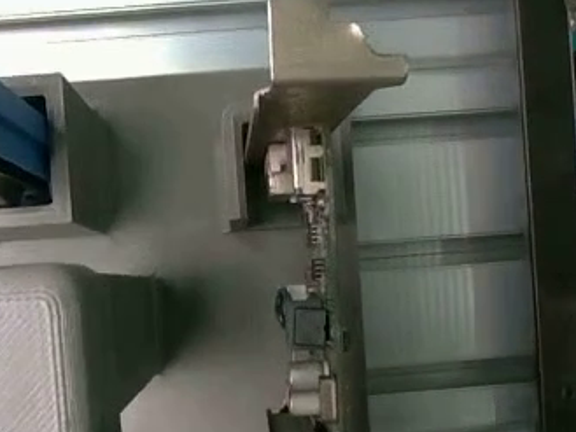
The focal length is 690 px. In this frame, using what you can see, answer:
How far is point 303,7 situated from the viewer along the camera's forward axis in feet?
0.320

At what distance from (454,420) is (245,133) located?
115mm

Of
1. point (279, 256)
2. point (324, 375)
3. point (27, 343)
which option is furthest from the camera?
point (279, 256)

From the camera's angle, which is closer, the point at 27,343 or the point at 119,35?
the point at 27,343

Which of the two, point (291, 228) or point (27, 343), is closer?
point (27, 343)

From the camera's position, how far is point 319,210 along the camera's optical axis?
14.4cm

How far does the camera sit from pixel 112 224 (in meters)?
0.213

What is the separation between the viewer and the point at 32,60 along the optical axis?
0.222m

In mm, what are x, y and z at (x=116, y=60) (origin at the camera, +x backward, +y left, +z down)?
(-223, 55, -49)

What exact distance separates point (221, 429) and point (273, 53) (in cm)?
14.4

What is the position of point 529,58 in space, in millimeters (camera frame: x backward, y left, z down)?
(-211, -71, -46)

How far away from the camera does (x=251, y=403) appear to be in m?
0.211

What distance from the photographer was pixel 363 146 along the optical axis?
0.736ft

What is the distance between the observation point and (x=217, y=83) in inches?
8.68

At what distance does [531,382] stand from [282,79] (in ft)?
0.531

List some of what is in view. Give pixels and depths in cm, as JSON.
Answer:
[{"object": "silver bracket", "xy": [317, 60], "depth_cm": 9.7}]

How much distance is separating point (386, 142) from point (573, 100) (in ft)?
0.183

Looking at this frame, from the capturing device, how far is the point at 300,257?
216 mm
